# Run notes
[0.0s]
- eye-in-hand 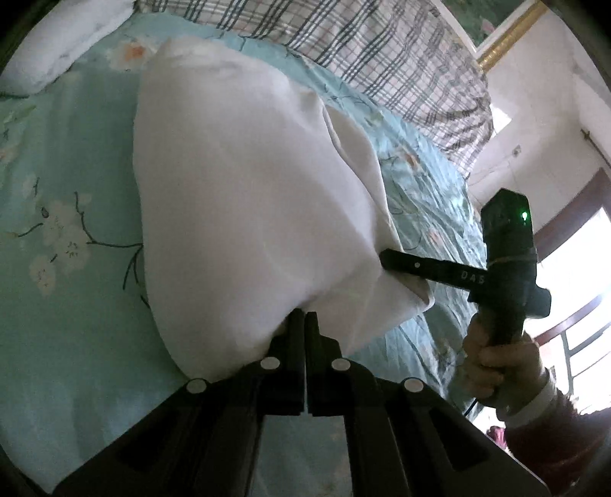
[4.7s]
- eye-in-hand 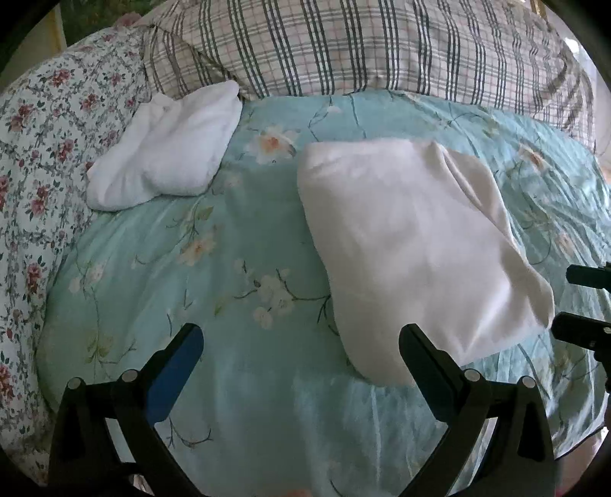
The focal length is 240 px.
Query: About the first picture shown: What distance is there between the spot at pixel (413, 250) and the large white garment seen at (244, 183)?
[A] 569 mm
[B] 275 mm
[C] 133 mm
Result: [B]
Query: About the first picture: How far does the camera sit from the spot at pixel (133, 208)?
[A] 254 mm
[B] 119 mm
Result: [B]
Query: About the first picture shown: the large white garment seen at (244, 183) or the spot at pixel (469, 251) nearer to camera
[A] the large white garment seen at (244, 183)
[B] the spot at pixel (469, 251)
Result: [A]
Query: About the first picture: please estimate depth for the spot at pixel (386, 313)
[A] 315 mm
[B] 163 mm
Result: [B]
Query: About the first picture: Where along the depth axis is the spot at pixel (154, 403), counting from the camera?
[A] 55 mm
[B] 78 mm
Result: [B]
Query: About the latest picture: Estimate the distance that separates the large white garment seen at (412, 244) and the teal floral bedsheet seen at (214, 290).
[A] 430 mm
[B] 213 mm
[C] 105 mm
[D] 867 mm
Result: [B]
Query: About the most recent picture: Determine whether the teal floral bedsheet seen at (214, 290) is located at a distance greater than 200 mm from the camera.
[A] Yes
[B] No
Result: [A]
